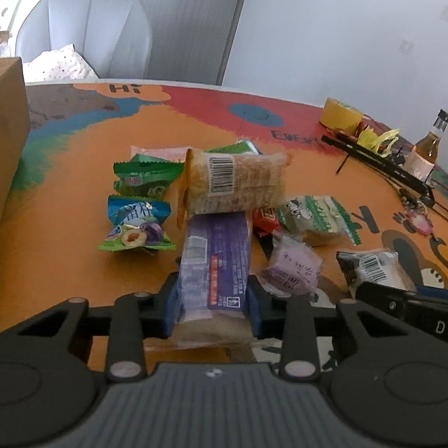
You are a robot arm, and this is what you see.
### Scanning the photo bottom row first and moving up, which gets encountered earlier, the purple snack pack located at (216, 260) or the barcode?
the purple snack pack

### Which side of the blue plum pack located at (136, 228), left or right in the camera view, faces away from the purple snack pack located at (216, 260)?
left

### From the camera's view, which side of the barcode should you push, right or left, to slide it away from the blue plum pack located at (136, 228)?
left

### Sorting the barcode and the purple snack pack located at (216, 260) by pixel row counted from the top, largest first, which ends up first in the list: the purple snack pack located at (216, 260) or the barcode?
the purple snack pack

